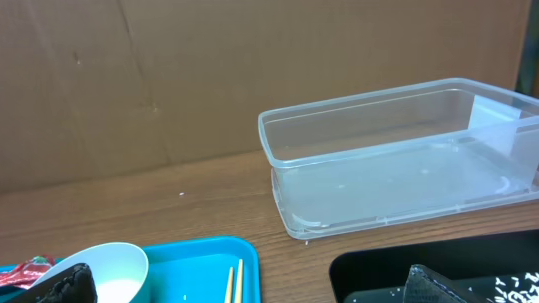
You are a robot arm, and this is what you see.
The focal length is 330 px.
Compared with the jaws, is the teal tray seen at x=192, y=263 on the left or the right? Left
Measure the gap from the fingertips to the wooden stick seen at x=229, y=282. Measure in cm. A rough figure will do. 25 centimeters
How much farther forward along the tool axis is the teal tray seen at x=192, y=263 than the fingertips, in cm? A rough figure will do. 22 centimeters
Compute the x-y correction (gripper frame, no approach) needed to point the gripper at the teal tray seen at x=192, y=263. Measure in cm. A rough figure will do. Left by 7 centimeters, down by 19 centimeters
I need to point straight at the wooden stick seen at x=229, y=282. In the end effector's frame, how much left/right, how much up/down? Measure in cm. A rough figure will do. Left by 2 centimeters, down by 18 centimeters
